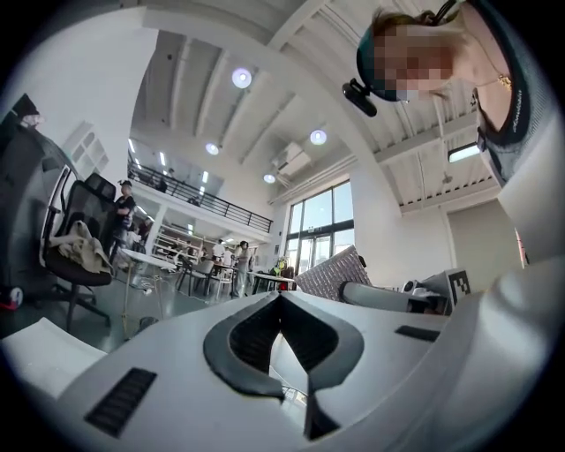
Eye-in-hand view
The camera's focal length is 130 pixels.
distance camera to the point at (303, 118): 404 cm
camera depth of the point at (343, 150): 432 cm
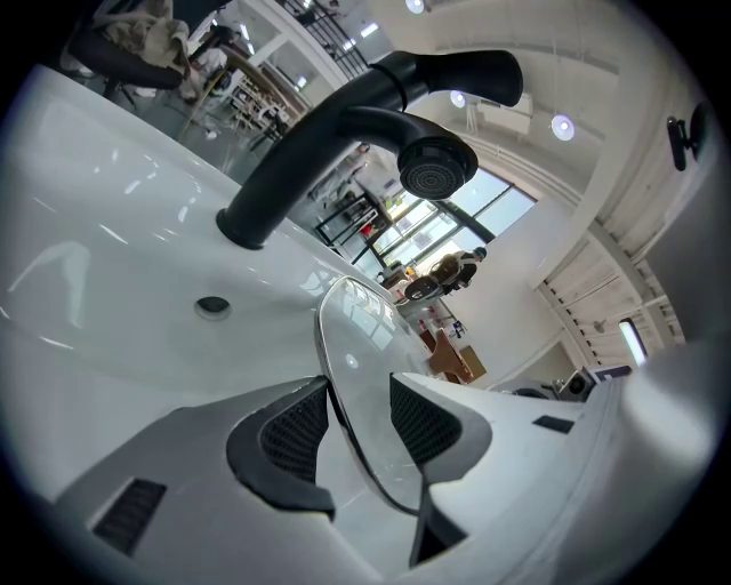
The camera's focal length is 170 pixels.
distance camera to the point at (520, 297): 255 cm
camera depth of the point at (454, 239): 391 cm
